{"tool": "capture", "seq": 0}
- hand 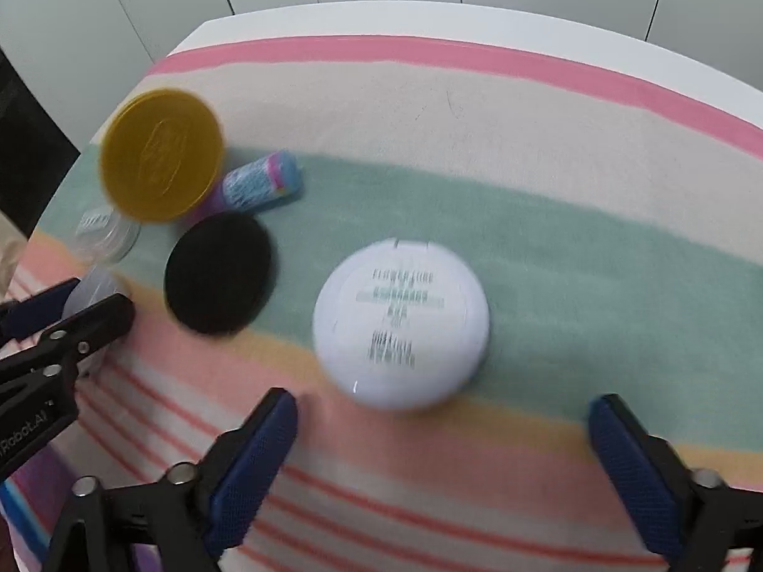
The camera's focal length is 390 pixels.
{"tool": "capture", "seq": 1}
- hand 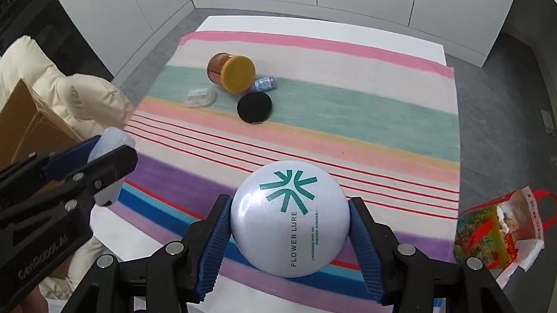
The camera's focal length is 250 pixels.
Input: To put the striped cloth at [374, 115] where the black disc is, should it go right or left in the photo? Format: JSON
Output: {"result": "left"}
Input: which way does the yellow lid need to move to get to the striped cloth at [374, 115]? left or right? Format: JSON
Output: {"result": "right"}
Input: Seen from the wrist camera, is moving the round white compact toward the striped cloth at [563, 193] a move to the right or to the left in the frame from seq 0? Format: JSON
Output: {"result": "right"}
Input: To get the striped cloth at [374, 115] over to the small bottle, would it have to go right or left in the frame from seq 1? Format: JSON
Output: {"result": "left"}
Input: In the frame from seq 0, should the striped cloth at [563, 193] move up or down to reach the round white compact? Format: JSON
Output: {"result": "down"}
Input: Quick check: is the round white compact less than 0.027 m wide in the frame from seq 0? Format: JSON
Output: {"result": false}
